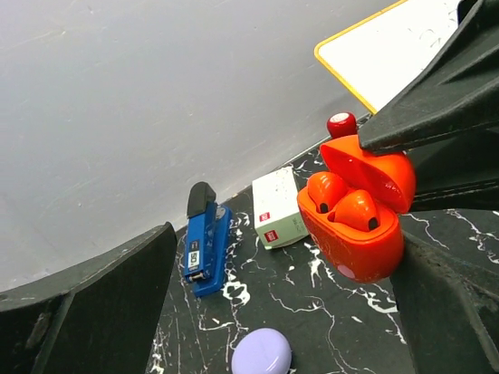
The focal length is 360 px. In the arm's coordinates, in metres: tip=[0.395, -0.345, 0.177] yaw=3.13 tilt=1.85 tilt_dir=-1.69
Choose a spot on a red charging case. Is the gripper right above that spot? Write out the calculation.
Red charging case: at (367, 257)
Where the gripper would land: below the image
Gap right in the image ~ 0.033 m
Gap up in the image ~ -0.030 m, after correcting for the viewing angle (in raw pixels, the point is above the landing spot)
Image right, in the arm's axes = (cos(yaw), sin(yaw)) = (cos(3.13), sin(3.13)) = (-1.000, 0.012)
Image up, in the arm's axes = (-sin(yaw), cos(yaw)) = (-0.012, -1.000)
Move = gap right * image right + gap up * image up = 0.033 * (-1.000, 0.012) + (-0.030) * (-0.012, -1.000) = (-0.033, 0.030) m
New position = tip + move = (0.395, -0.345) + (-0.033, 0.030) = (0.362, -0.315) m
Length of the move = sqrt((-0.033)**2 + 0.030**2) = 0.045 m
Lined up (within 0.02 m)? 0.045 >= 0.02, so no
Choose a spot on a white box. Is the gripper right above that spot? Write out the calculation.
White box: at (278, 224)
Where the gripper would land: below the image
Gap right in the image ~ -0.053 m
Gap up in the image ~ 0.184 m
Image right, in the arm's axes = (cos(yaw), sin(yaw)) = (cos(3.13), sin(3.13)) = (-1.000, 0.012)
Image up, in the arm's axes = (-sin(yaw), cos(yaw)) = (-0.012, -1.000)
Move = gap right * image right + gap up * image up = -0.053 * (-1.000, 0.012) + 0.184 * (-0.012, -1.000) = (0.051, -0.185) m
New position = tip + move = (0.395, -0.345) + (0.051, -0.185) = (0.446, -0.530) m
Length of the move = sqrt(0.051**2 + (-0.185)**2) = 0.192 m
Lined up (within 0.02 m)? 0.192 >= 0.02, so no
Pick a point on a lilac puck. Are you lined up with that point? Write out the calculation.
Lilac puck: at (263, 355)
Where the gripper would land: below the image
Gap right in the image ~ -0.069 m
Gap up in the image ~ 0.045 m
Image right, in the arm's axes = (cos(yaw), sin(yaw)) = (cos(3.13), sin(3.13)) = (-1.000, 0.012)
Image up, in the arm's axes = (-sin(yaw), cos(yaw)) = (-0.012, -1.000)
Move = gap right * image right + gap up * image up = -0.069 * (-1.000, 0.012) + 0.045 * (-0.012, -1.000) = (0.068, -0.046) m
New position = tip + move = (0.395, -0.345) + (0.068, -0.046) = (0.463, -0.391) m
Length of the move = sqrt(0.068**2 + (-0.046)**2) = 0.082 m
Lined up (within 0.02 m)? 0.082 >= 0.02, so no
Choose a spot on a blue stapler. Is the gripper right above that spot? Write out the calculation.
Blue stapler: at (208, 217)
Where the gripper would land: below the image
Gap right in the image ~ -0.143 m
Gap up in the image ~ 0.228 m
Image right, in the arm's axes = (cos(yaw), sin(yaw)) = (cos(3.13), sin(3.13)) = (-1.000, 0.012)
Image up, in the arm's axes = (-sin(yaw), cos(yaw)) = (-0.012, -1.000)
Move = gap right * image right + gap up * image up = -0.143 * (-1.000, 0.012) + 0.228 * (-0.012, -1.000) = (0.140, -0.230) m
New position = tip + move = (0.395, -0.345) + (0.140, -0.230) = (0.535, -0.575) m
Length of the move = sqrt(0.140**2 + (-0.230)**2) = 0.269 m
Lined up (within 0.02 m)? 0.269 >= 0.02, so no
